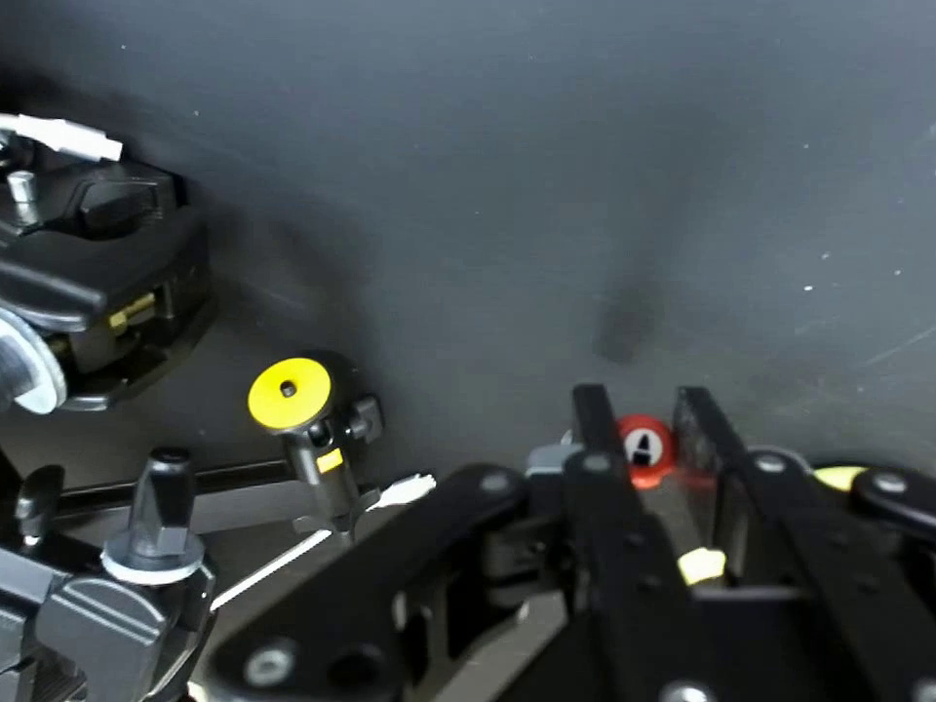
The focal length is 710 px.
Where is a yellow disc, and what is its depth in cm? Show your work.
Pixel: (291, 391)
Edge pixels: (251, 413), (328, 374)
Span in the image = sqrt((328 - 251)^2 + (413 - 374)^2) = 86 px
Actual span ≈ 3.4 cm
Distance = focal length * actual span / span in the image = 710 * 3.4 / 86 = 28.1 cm
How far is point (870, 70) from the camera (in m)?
0.21
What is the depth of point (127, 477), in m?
0.42
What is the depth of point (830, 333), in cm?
26.2
